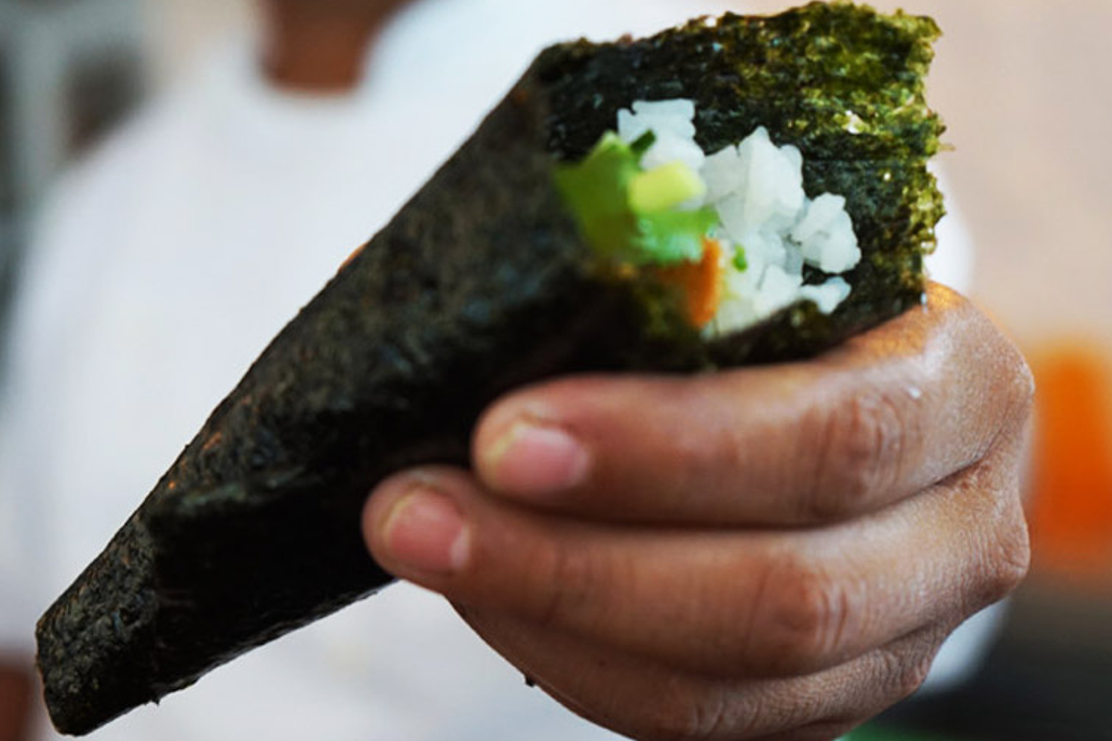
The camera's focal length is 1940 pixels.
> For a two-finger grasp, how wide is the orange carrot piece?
approximately 0.7 cm
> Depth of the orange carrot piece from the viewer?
approximately 23.9 cm
